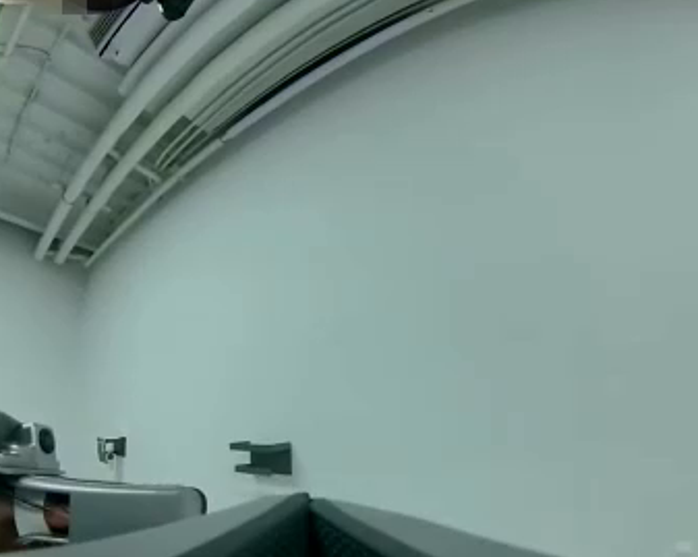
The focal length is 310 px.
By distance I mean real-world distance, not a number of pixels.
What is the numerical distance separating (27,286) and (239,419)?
97.60 inches

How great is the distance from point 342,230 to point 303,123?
63.9 centimetres

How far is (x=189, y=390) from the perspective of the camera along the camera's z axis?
3.536ft

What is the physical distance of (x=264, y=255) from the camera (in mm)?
1110

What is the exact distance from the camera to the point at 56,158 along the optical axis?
1633mm

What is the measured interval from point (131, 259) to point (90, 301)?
810 mm

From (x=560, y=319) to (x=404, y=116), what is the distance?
788 millimetres

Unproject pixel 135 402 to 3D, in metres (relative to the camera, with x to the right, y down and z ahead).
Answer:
(-1.074, 0.596, 1.266)

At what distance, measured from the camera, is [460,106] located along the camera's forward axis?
0.929 meters

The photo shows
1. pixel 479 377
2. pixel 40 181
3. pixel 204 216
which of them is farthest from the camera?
pixel 40 181

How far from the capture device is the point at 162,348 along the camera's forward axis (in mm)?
1274

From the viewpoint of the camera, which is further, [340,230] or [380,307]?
[340,230]

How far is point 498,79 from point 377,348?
908 mm

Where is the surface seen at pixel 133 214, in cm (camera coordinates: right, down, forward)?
(-144.5, -49.3, 186.1)

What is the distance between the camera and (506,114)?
841 millimetres

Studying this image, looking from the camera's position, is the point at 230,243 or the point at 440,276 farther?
the point at 230,243

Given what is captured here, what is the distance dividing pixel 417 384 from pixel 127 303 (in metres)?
1.800

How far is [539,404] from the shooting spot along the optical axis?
1.819ft

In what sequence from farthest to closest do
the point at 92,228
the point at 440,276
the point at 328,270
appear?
the point at 92,228
the point at 328,270
the point at 440,276

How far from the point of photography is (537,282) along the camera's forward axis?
25.60 inches

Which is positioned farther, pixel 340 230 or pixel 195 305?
pixel 195 305

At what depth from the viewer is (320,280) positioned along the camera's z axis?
3.089 ft

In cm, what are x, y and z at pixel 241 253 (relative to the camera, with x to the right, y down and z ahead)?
(-41.7, -10.5, 118.4)
